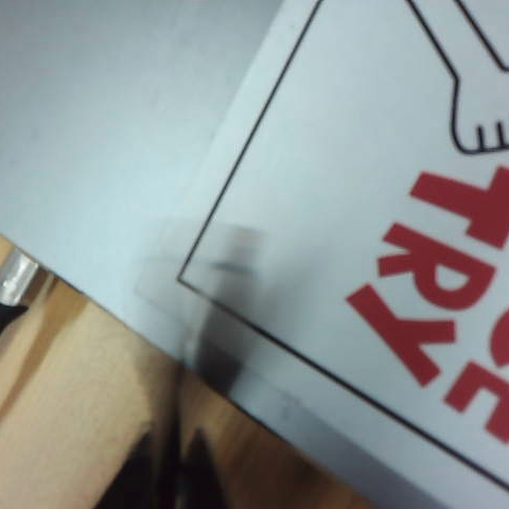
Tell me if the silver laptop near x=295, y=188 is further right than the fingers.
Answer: Yes
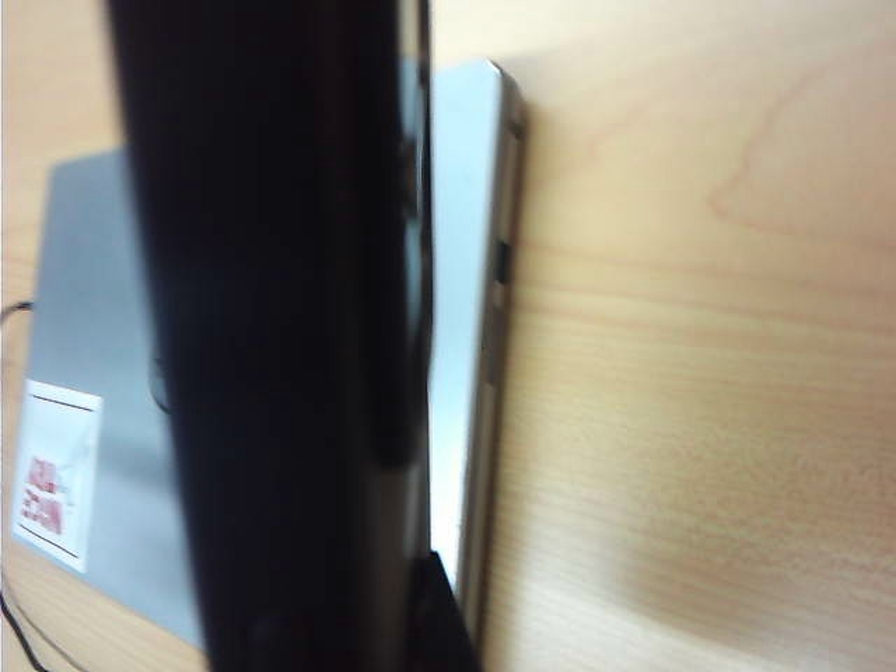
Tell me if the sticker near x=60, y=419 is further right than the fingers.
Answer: No
